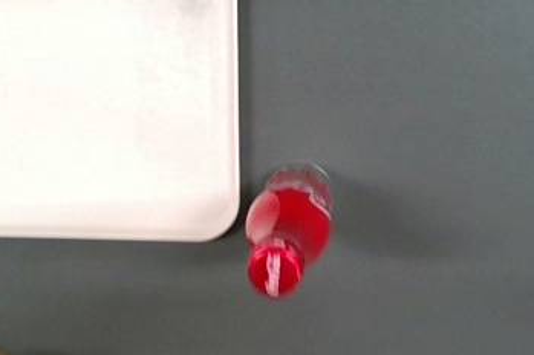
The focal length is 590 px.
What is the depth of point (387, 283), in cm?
47.2
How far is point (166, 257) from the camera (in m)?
0.47
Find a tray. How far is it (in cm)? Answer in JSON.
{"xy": [26, 39], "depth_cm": 44.5}
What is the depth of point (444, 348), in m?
0.48
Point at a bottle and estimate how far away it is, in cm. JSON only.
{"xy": [289, 221], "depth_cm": 32.4}
